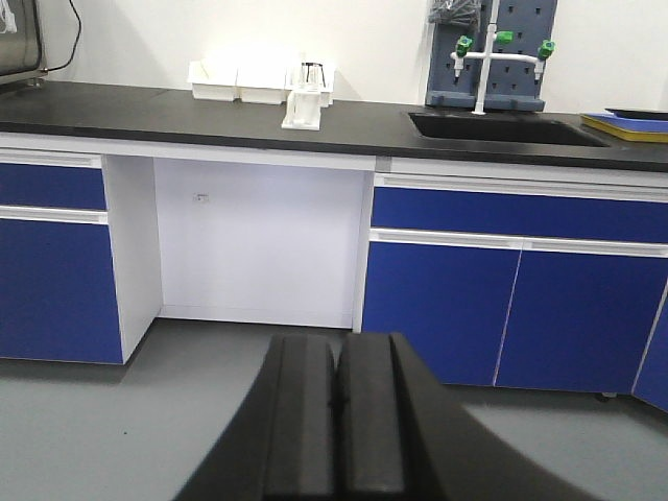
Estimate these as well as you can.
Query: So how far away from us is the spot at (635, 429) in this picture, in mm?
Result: Looks like 1449 millimeters.
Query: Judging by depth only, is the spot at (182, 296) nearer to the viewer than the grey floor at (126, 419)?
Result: Nope
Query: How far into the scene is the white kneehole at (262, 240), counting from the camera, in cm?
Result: Its depth is about 171 centimeters.
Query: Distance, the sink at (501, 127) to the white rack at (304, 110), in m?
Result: That's roughly 0.72 meters.
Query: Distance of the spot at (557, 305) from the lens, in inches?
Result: About 54 inches from the camera.
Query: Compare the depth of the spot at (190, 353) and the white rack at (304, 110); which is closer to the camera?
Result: The white rack at (304, 110) is nearer.
